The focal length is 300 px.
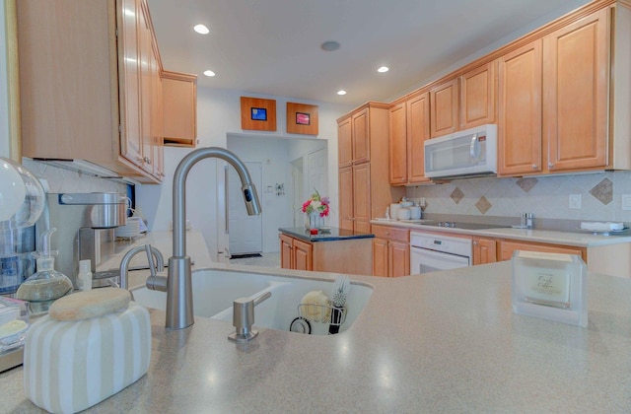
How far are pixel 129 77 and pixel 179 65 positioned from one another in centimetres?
259

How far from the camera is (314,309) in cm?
103

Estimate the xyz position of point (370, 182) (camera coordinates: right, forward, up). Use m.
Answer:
(0.76, 4.17, 0.34)

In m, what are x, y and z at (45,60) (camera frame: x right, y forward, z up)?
(-0.98, 1.09, 0.53)

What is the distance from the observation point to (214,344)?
0.63 meters

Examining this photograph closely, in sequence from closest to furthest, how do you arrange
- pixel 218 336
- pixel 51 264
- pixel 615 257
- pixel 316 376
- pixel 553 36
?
pixel 316 376
pixel 218 336
pixel 51 264
pixel 615 257
pixel 553 36

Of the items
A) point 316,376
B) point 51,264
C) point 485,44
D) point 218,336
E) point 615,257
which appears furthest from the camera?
point 485,44

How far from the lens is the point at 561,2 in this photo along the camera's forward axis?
246 centimetres

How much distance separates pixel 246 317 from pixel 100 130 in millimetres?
1051

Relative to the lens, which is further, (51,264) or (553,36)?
(553,36)

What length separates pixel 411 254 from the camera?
130 inches

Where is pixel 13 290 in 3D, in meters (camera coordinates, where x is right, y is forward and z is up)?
(-0.87, 0.86, -0.24)

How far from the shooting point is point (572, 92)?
7.14 ft

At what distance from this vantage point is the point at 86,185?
6.00ft

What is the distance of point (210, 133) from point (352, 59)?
2.18 m

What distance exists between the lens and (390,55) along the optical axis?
3.35m

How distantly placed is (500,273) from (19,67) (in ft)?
6.23

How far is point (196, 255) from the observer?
170cm

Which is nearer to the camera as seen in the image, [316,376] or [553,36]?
[316,376]

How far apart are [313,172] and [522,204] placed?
3.70 metres

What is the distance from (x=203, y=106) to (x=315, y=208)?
2398mm

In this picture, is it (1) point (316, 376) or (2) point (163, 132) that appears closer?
(1) point (316, 376)

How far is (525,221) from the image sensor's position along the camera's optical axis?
2775 mm
